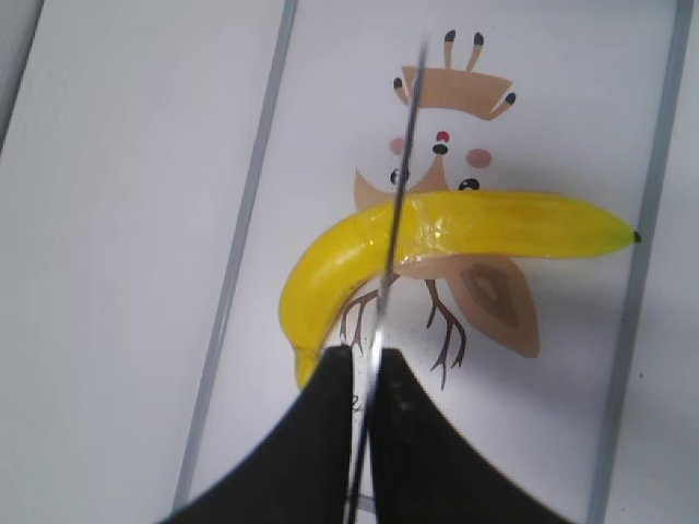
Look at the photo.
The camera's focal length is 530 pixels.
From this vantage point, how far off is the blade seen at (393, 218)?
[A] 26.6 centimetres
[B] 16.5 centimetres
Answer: [A]
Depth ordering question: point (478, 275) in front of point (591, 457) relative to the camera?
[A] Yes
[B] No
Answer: [B]
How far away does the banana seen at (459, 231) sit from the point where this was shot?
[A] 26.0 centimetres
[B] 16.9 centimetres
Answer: [A]
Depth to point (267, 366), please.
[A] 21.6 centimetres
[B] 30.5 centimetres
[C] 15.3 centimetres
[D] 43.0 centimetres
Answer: [B]
